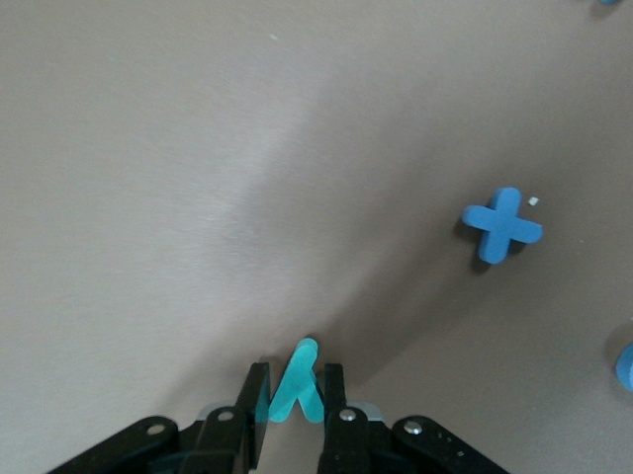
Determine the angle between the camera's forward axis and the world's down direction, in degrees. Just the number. 6
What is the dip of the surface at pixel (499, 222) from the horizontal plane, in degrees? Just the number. 1
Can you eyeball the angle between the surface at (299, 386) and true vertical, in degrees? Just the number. 84
